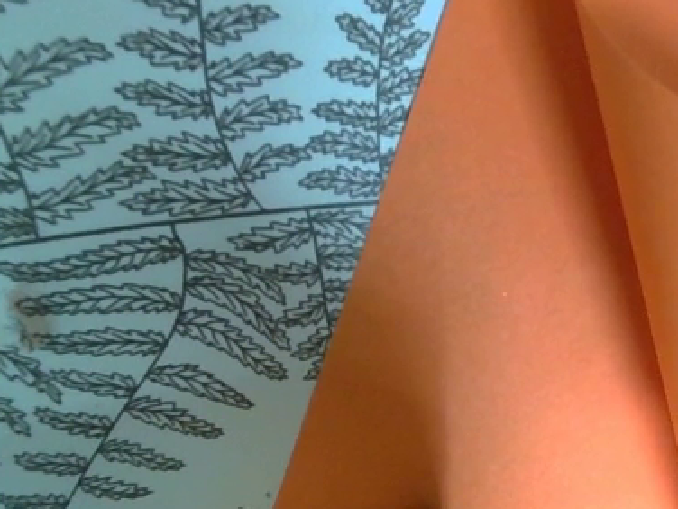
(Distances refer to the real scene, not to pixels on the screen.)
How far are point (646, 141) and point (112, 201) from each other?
0.055 metres

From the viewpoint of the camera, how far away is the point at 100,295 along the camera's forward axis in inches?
2.82

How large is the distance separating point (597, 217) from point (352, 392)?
3.5cm

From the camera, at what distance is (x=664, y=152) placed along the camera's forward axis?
0.072 meters

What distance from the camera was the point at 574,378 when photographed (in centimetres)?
8.7

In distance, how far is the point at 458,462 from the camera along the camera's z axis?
0.290ft

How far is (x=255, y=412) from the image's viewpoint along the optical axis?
8.0 centimetres

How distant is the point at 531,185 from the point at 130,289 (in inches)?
1.73

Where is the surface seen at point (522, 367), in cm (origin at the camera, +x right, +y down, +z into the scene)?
(2.3, 1.4, 8.5)

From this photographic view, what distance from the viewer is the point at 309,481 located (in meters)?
0.085

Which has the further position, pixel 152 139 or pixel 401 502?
pixel 401 502

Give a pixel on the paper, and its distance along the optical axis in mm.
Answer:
[554, 309], 83 mm

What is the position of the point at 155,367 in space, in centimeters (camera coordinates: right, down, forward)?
(-1.9, 1.2, 7.5)

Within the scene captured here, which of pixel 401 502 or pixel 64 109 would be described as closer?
pixel 64 109

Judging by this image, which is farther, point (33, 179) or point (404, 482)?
point (404, 482)

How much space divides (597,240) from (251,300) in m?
0.041

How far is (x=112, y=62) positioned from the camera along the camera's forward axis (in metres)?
0.065

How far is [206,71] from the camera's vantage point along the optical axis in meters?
0.067
